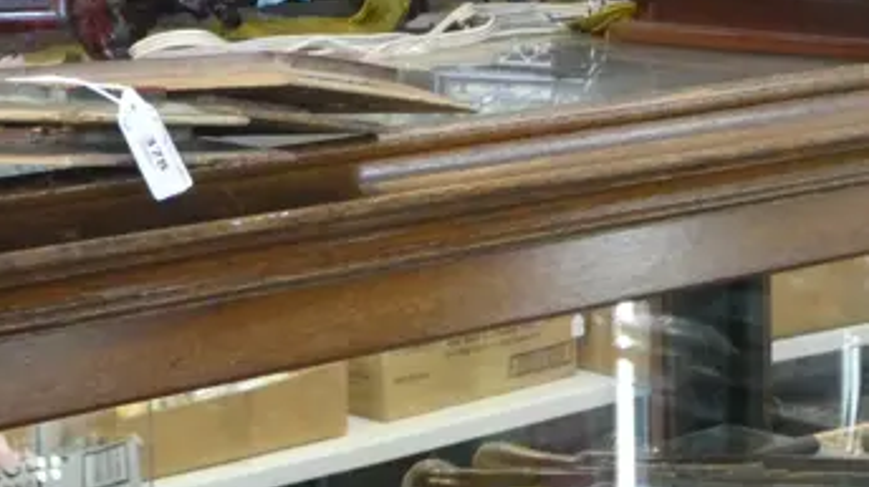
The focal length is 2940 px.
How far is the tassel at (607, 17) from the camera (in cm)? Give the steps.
Edges: (573, 32), (633, 2)
Actual span ≈ 3.7 cm
Apparent span = sqrt((633 - 573)^2 + (32 - 2)^2) = 67 px
Distance = focal length * actual span / apparent span = 2940 * 3.7 / 67 = 162.4 cm
